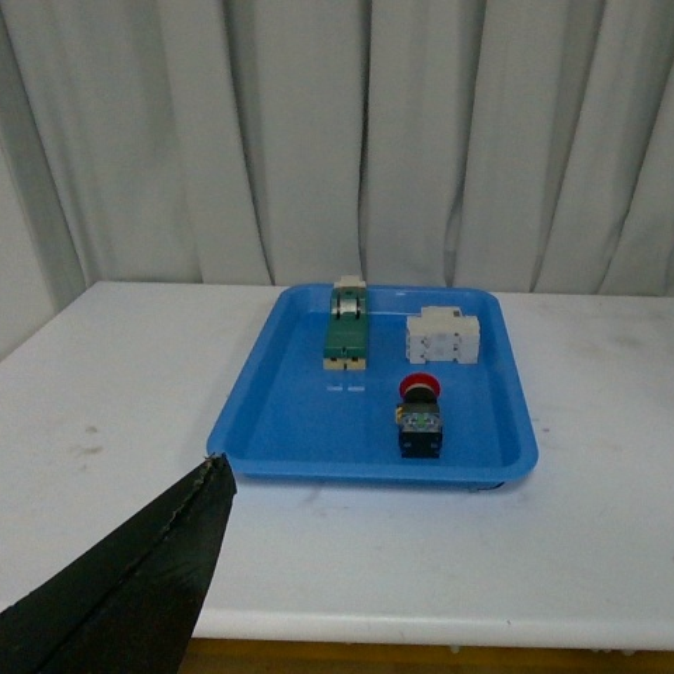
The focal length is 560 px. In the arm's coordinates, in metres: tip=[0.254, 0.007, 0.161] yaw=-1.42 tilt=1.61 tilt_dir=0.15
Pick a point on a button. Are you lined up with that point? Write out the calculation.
Button: pixel (420, 414)
Where the gripper would land, going straight down: below the image
Gap right in the image ≈ 0.013 m
Gap up in the image ≈ 0.314 m
Image right, in the arm's axes = (cos(yaw), sin(yaw)) = (cos(-1.42), sin(-1.42)) = (0.150, -0.989)
Image up, in the arm's axes = (-sin(yaw), cos(yaw)) = (0.989, 0.150)
Move = gap right · image right + gap up · image up = 0.013 · (0.150, -0.989) + 0.314 · (0.989, 0.150) = (0.312, 0.034) m
New position = tip + move = (0.254, 0.007) + (0.312, 0.034) = (0.566, 0.041) m
Distance to move = √(0.312² + 0.034²) = 0.314 m
Lined up (within 0.02 m)? 0.314 ≥ 0.02, so no
